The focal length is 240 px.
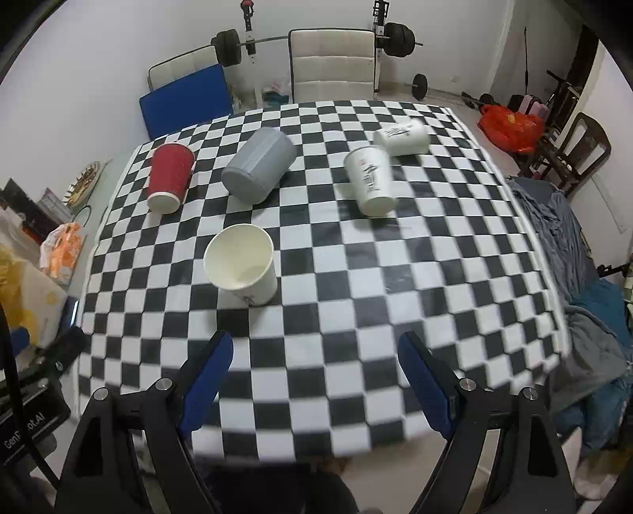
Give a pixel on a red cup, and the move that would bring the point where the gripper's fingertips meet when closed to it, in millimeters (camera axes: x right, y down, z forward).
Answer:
(169,177), offset (-244, -190, 210)

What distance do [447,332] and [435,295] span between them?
5.3cm

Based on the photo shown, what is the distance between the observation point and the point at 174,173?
1.134ft

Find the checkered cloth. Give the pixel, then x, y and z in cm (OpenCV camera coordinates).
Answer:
(395, 276), at (10.9, 1.1, 31.5)

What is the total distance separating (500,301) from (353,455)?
0.981 feet

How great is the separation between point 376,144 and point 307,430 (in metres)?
0.468

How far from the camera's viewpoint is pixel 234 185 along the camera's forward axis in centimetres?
33.5

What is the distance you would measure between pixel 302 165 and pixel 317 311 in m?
0.260

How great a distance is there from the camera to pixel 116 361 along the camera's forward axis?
0.878 feet

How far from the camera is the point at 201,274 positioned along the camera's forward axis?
326mm

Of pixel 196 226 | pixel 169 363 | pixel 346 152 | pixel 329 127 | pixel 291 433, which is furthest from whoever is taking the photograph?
pixel 329 127

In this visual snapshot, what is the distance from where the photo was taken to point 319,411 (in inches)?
9.77

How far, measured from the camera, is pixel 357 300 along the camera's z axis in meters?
0.303

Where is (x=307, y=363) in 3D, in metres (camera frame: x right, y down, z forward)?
(-0.007, 0.112, 0.273)

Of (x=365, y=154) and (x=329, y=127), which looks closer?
(x=365, y=154)

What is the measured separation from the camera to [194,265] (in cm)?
33.2

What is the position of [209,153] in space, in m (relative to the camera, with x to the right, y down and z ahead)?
(-0.222, -0.244, 0.443)

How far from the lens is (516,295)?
292 millimetres

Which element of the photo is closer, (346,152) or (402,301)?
(402,301)
